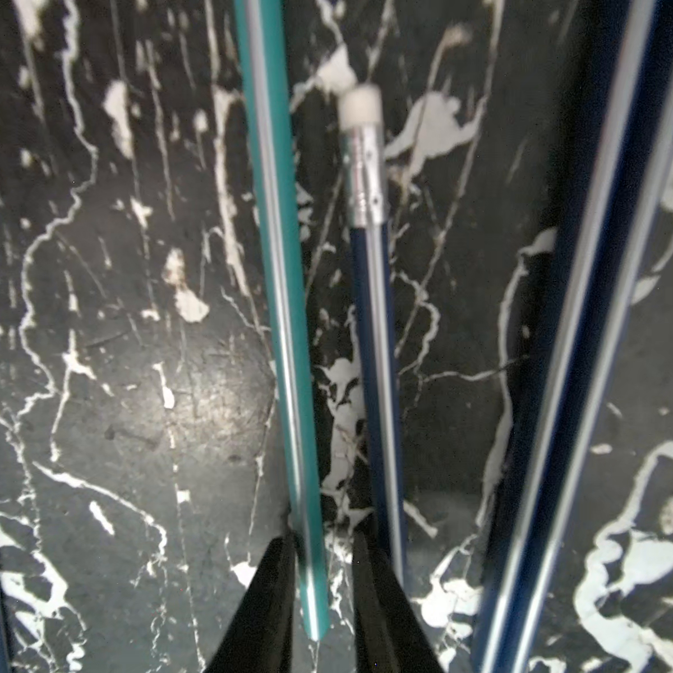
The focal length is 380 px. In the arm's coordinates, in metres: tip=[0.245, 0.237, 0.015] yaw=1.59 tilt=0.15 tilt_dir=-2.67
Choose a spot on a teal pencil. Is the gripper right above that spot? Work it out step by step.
Teal pencil: pixel (280, 291)
Spot straight below the gripper: (327, 556)
Error right in the image ≈ -0.010 m
Error up in the image ≈ 0.063 m
Image right, in the arm's axes = (cos(yaw), sin(yaw)) = (cos(1.59), sin(1.59)) = (-0.019, 1.000)
Image up, in the arm's axes = (-sin(yaw), cos(yaw)) = (-1.000, -0.019)
Move = error right · image right + error up · image up = -0.010 · (-0.019, 1.000) + 0.063 · (-1.000, -0.019) = (-0.063, -0.011) m
Goal = tip + move = (0.245, 0.237) + (-0.063, -0.011) = (0.182, 0.226) m
Length of the move = √((-0.063)² + (-0.011)²) = 0.064 m
Lined up (within 0.02 m)? 0.064 ≥ 0.02, so no
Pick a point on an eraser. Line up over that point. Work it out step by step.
Eraser: pixel (360, 109)
Spot straight below the gripper: (327, 556)
Error right in the image ≈ 0.005 m
Error up in the image ≈ 0.092 m
Image right, in the arm's axes = (cos(yaw), sin(yaw)) = (cos(1.59), sin(1.59)) = (-0.019, 1.000)
Image up, in the arm's axes = (-sin(yaw), cos(yaw)) = (-1.000, -0.019)
Move = error right · image right + error up · image up = 0.005 · (-0.019, 1.000) + 0.092 · (-1.000, -0.019) = (-0.092, 0.003) m
Goal = tip + move = (0.245, 0.237) + (-0.092, 0.003) = (0.153, 0.240) m
Length of the move = √((-0.092)² + 0.003²) = 0.092 m
Lined up already (within 0.02 m)? 0.092 ≥ 0.02, so no
